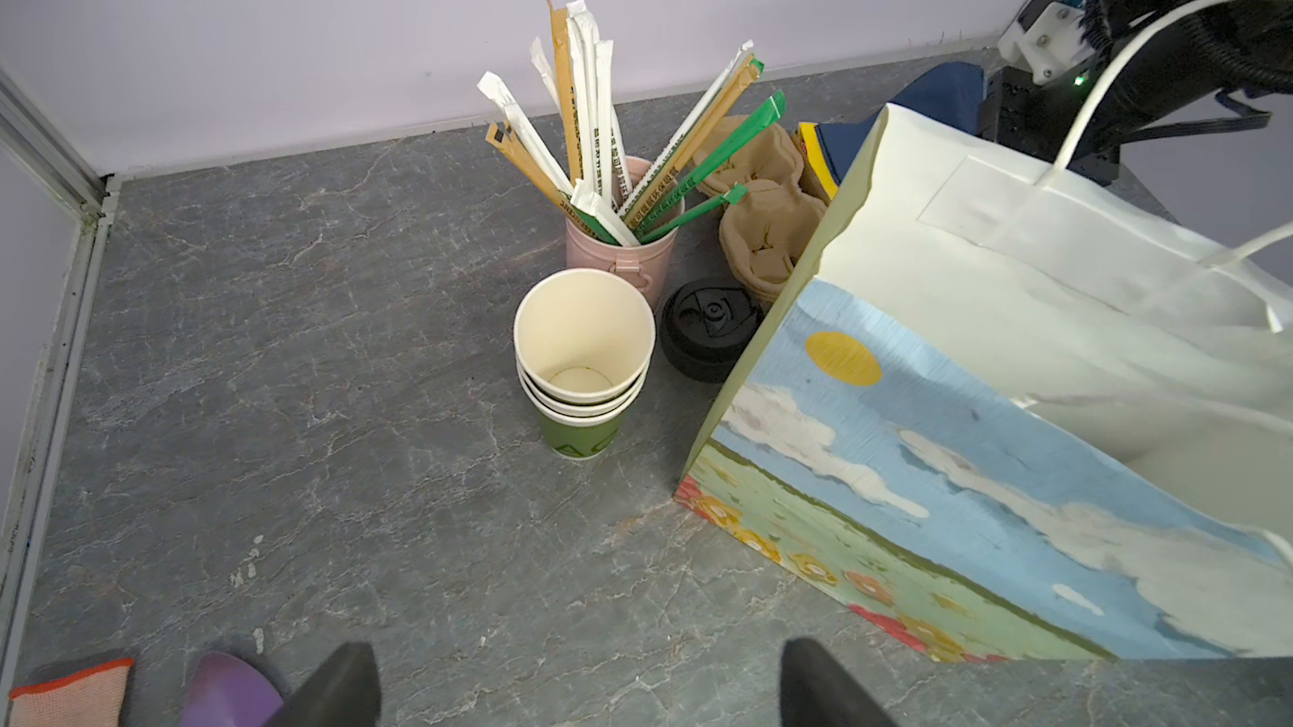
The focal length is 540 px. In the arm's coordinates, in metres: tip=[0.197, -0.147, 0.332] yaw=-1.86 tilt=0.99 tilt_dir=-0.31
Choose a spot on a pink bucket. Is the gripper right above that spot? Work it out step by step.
Pink bucket: pixel (641, 266)
Going straight down, the gripper lands at: (552, 702)
Offset right in the picture ≈ 0.068 m
Offset up in the picture ≈ 0.275 m
Picture right, in the arm's axes = (cos(yaw), sin(yaw)) = (cos(-1.86), sin(-1.86)) = (-0.285, -0.958)
Picture up, in the arm's axes = (-sin(yaw), cos(yaw)) = (0.958, -0.285)
Move = offset right × picture right + offset up × picture up = 0.068 × (-0.285, -0.958) + 0.275 × (0.958, -0.285) = (0.244, -0.144) m
Target = tip + move = (0.197, -0.147) + (0.244, -0.144) = (0.441, -0.291) m
Length of the move = √(0.244² + (-0.144)²) = 0.283 m
Lined up (within 0.02 m)? 0.283 ≥ 0.02, so no
